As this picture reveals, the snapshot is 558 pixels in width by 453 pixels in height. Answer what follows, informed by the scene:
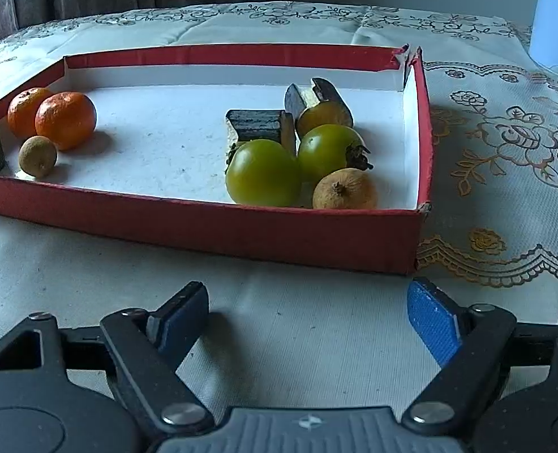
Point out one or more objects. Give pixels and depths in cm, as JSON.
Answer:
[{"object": "small brown fruit", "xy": [37, 155], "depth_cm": 22.9}]

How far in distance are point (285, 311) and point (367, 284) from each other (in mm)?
35

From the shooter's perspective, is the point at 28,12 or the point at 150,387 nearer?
the point at 150,387

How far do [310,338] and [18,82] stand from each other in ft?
1.478

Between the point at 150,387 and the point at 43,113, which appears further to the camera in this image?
the point at 43,113

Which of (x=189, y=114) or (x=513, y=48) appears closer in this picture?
(x=189, y=114)

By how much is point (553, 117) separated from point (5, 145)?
431mm

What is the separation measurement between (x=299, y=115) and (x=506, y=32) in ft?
1.286

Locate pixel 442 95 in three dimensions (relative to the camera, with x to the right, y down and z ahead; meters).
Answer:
(0.129, -0.103, 0.307)

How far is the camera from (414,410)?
0.059 meters

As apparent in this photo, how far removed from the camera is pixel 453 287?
164 mm

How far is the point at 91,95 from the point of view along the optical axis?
0.335 meters

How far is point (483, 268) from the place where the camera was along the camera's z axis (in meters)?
0.170

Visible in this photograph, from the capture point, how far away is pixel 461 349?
76mm

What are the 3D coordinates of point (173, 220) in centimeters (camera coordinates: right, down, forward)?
(-4.3, -0.2, 17.1)

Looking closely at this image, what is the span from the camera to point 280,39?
16.86 inches

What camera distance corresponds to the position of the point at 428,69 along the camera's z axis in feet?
1.143

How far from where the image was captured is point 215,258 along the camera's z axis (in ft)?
0.609
